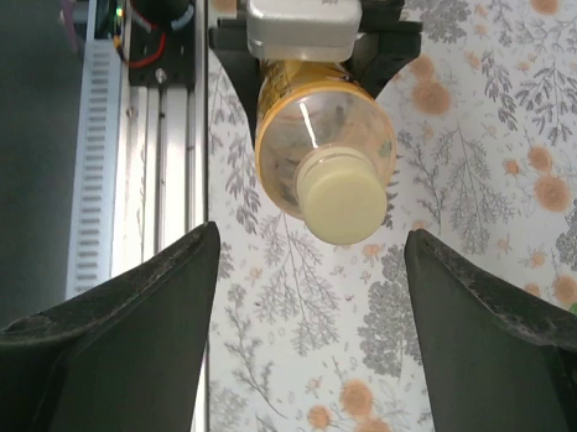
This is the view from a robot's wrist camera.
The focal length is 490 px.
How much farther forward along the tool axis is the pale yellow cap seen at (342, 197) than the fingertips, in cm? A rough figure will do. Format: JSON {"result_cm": 2}
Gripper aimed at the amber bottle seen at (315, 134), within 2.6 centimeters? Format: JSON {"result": true}
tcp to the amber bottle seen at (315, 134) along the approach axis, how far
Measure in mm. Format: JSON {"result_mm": 55}
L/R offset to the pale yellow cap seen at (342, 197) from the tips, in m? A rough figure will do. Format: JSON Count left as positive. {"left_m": -0.01}
